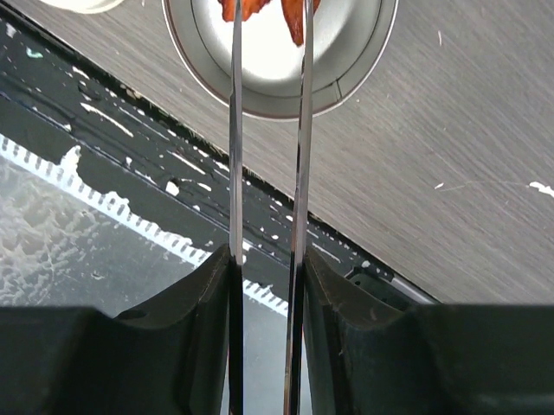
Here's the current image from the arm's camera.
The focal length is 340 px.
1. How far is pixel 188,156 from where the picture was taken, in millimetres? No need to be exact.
314
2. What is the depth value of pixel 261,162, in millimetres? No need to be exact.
311
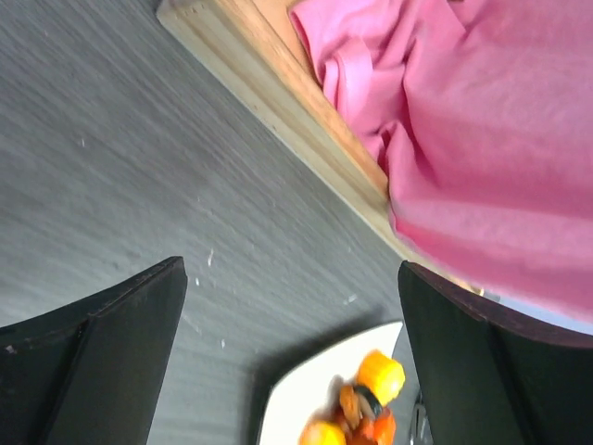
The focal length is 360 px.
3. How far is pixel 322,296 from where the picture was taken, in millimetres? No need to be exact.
338
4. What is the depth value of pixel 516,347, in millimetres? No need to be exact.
70
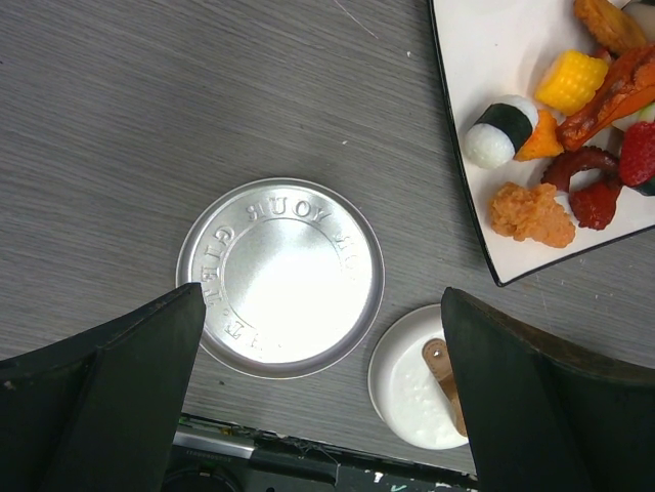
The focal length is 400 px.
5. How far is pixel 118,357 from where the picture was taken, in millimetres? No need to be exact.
87
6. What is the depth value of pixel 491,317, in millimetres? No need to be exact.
110
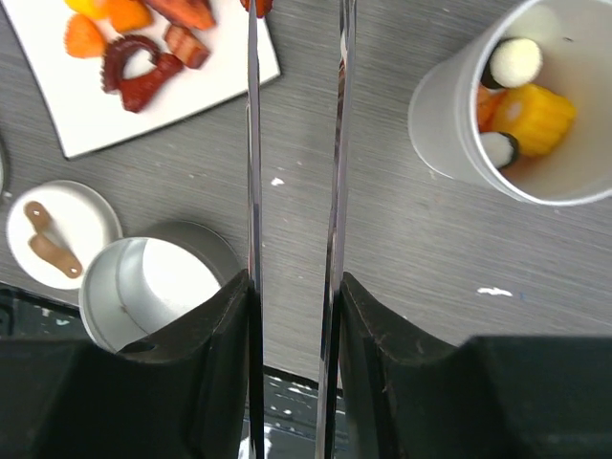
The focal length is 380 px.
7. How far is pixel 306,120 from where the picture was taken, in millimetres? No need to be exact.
340
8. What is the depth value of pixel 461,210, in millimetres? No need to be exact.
348
